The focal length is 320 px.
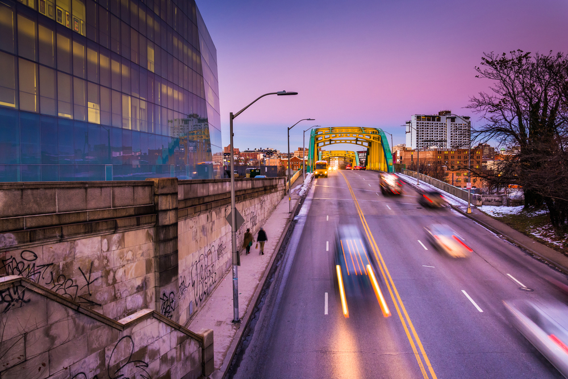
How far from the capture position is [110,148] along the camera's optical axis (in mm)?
22969

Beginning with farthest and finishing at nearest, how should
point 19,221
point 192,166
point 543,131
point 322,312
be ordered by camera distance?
point 192,166 > point 543,131 > point 322,312 > point 19,221

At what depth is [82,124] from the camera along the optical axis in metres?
20.4

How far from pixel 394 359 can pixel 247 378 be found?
13.6 ft

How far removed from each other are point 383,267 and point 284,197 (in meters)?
23.6

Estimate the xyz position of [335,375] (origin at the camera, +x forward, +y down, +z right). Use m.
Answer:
(8.52, 4.93, 1.36)

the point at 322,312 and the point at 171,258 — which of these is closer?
the point at 171,258

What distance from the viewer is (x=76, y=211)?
7.23 meters

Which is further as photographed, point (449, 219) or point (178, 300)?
point (449, 219)

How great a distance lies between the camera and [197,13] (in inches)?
1554

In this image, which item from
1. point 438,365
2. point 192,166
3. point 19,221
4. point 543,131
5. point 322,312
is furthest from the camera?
point 192,166

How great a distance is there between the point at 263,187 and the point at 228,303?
15.1 m

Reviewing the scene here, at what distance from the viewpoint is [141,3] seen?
27.0 m

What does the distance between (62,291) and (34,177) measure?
13332mm

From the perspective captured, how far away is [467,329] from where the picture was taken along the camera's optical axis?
425 inches

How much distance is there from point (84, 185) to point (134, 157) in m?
19.7

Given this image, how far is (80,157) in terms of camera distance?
20.1m

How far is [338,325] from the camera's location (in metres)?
11.2

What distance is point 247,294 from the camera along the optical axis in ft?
44.8

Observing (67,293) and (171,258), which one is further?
(171,258)

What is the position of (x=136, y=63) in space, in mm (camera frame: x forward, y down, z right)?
(26172, -10204, -12028)

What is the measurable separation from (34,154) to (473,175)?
107 feet

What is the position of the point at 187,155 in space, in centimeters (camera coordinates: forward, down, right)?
(3466, -367, -1042)
